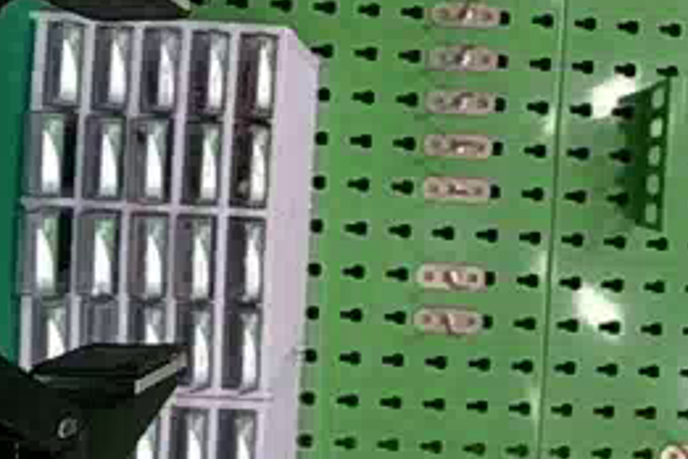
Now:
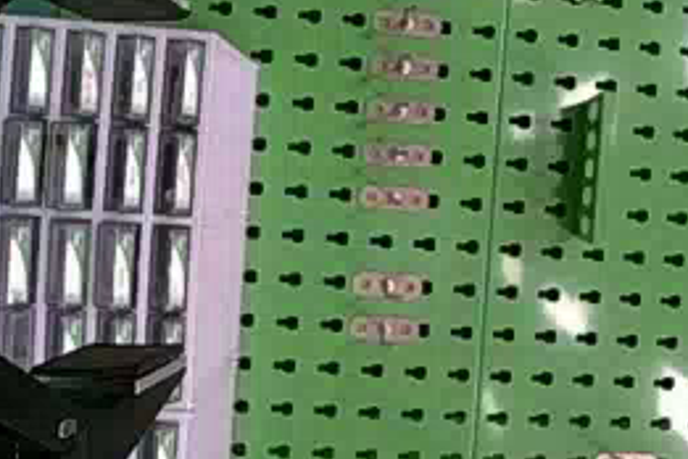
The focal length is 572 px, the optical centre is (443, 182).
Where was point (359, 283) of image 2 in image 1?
[422, 275]
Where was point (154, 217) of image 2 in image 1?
[229, 210]
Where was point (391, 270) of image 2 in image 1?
[454, 261]
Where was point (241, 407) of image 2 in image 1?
[307, 399]
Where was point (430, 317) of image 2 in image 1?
[494, 309]
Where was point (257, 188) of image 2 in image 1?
[319, 182]
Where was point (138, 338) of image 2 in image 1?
[217, 329]
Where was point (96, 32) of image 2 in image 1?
[173, 29]
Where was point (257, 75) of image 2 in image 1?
[318, 69]
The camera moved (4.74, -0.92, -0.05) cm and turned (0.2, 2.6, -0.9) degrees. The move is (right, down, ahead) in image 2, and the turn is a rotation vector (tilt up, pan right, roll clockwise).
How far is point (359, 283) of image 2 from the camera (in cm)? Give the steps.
Same point in image 1: (422, 275)
Lens distortion: small
Without the rotation = (422, 275) rotated by (-0.2, -2.6, 0.9) degrees = (394, 277)
Disparity in x = 394 − 359 = 35 px
Pixels from centre = 394 − 443 = -49 px
Depth = (focal length × move right − pixels from centre × move ahead) / disparity = (572 × 4.74 − (-49) × (-0.05)) / 35 = (2711.28 − 2.45) / 35 = 2708.83 / 35 = 77.4 cm
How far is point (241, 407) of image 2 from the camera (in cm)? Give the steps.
Same point in image 1: (307, 399)
Lens distortion: small
Without the rotation = (307, 399) rotated by (-0.2, -2.6, 0.9) degrees = (276, 402)
Disparity in x = 276 − 241 = 35 px
Pixels from centre = 276 − 443 = -167 px
Depth = (focal length × move right − pixels from centre × move ahead) / disparity = (572 × 4.74 − (-167) × (-0.05)) / 35 = (2711.28 − 8.35) / 35 = 2702.93 / 35 = 77.2 cm
